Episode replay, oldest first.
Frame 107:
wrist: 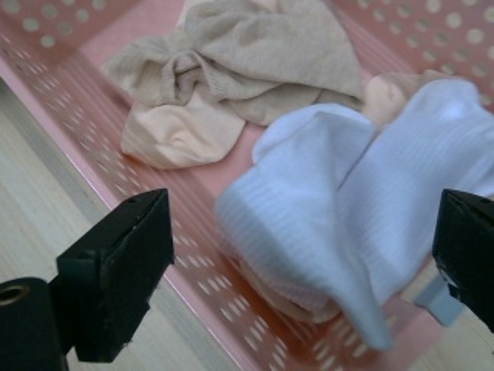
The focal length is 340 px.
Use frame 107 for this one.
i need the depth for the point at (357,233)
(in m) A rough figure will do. 0.17 m or so.
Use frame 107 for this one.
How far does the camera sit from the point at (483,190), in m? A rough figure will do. Roughly 0.14 m.
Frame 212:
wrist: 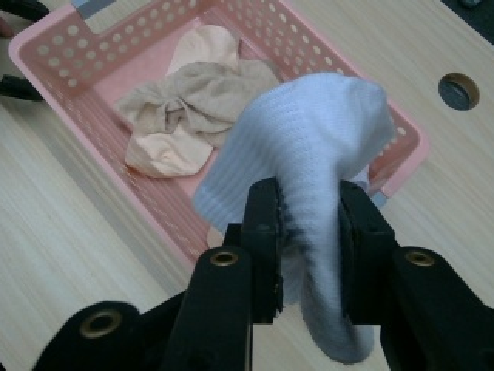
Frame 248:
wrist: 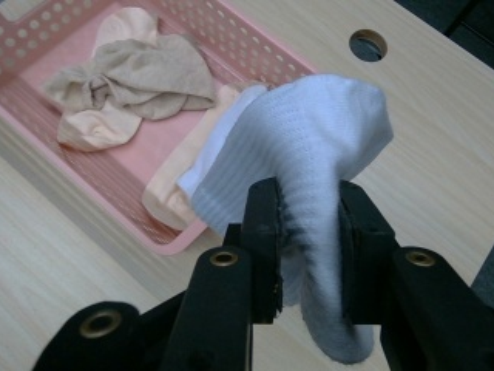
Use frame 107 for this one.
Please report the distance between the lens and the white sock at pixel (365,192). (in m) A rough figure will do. I'd say 0.18 m.
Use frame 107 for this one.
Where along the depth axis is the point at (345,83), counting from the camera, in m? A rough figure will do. About 0.21 m from the camera.
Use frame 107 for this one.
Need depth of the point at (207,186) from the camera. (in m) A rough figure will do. I'd say 0.23 m.
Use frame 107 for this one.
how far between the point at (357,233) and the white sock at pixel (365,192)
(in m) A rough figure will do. Looks like 0.02 m.
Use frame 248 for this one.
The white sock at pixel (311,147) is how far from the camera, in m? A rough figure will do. Estimated at 0.10 m.
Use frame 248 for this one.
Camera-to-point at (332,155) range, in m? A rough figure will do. Looks like 0.10 m.
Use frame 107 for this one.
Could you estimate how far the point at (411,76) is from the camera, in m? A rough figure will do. 0.23 m.
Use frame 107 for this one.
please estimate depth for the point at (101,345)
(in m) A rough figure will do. Somewhere near 0.07 m.
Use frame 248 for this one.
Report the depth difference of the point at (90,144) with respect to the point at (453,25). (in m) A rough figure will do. Depth difference is -0.61 m.
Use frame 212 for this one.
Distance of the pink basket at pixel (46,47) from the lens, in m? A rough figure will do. I'd estimate 0.30 m.
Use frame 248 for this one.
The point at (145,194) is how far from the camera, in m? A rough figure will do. That's 0.34 m.
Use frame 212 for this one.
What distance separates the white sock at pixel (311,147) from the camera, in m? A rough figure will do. It's 0.10 m away.
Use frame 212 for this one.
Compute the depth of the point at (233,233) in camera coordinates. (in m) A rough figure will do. I'd estimate 0.09 m.
